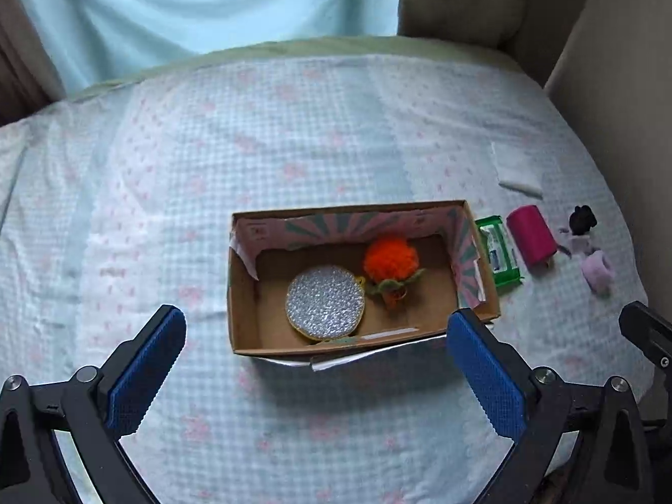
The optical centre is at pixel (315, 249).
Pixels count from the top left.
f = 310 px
Report the vector from the camera to the silver glitter disc as three numbers in cm, with axes x right, y down, z forward.
[0.8, 10.4, 41.3]

xyz of the orange pompom relative to the camera, in cm, axes x right, y down, z forward.
[9.3, 5.0, 39.9]

